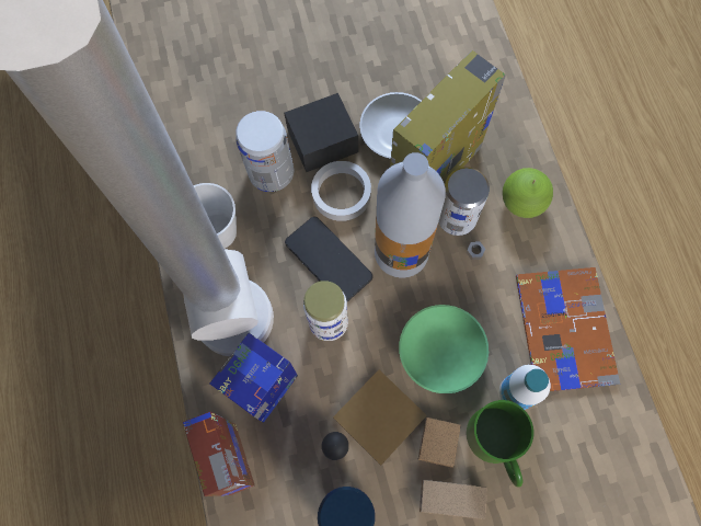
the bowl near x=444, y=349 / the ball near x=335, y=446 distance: 22.2 cm
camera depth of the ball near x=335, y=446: 96.0 cm
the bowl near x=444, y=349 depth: 103.7 cm
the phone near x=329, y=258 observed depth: 108.2 cm
